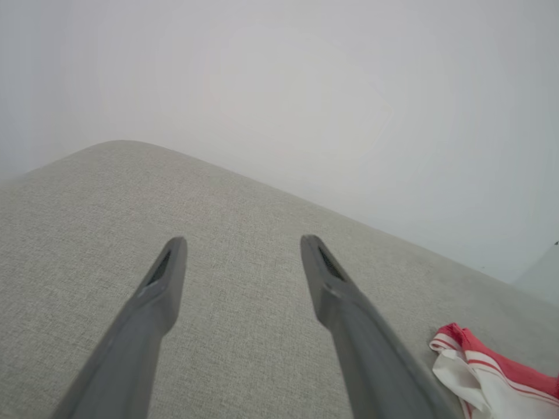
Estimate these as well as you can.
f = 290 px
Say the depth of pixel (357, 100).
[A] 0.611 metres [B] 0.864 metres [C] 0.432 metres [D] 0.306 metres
[A]
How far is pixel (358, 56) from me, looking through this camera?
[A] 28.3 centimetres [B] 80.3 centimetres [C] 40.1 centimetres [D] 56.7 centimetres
[D]
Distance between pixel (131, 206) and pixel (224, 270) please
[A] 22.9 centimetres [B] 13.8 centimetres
[B]
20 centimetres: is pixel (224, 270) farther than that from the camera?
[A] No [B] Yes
[B]
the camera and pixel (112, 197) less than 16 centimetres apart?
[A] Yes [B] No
[B]
